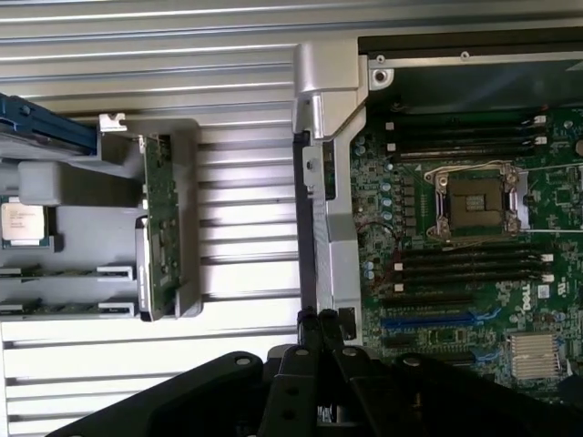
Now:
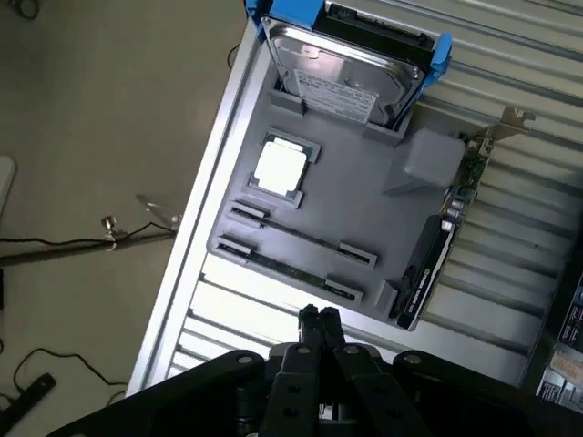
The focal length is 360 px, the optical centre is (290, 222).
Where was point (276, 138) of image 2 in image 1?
[10, 198]
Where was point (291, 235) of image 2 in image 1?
[58, 277]
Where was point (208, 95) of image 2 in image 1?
hidden
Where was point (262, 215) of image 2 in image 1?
[20, 270]
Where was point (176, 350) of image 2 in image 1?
[10, 421]
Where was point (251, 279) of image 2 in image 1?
[50, 328]
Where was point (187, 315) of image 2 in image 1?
[6, 385]
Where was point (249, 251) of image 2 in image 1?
[21, 307]
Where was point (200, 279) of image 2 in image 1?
[8, 347]
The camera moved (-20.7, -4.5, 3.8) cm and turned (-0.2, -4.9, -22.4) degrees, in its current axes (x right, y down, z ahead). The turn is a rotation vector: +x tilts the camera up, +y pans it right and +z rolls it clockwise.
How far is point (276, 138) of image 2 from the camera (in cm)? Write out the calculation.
Match in image 1: (10, 198)
Lens distortion: small
Without the rotation = (10, 198) rotated by (0.2, 4.9, 22.4) degrees = (84, 105)
Parallax in x = 84 - 276 = -192 px
Pixels from centre = 84 - 290 = -206 px
Depth = (focal length · move right - pixels from centre · move ahead) / parallax = (360 · (-20.7) - (-206) · 3.8) / (-192) = (-7452 - (-782.8)) / (-192) = -6669.2 / (-192) = 34.7 cm
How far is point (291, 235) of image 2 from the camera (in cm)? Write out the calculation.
Match in image 1: (58, 277)
Lens distortion: small
Without the rotation = (58, 277) rotated by (0.2, 4.9, 22.4) degrees = (96, 191)
Parallax in x = 96 - 291 = -195 px
Pixels from centre = 96 - 290 = -194 px
Depth = (focal length · move right - pixels from centre · move ahead) / parallax = (360 · (-20.7) - (-194) · 3.8) / (-195) = (-7452 - (-737.2)) / (-195) = -6714.8 / (-195) = 34.4 cm
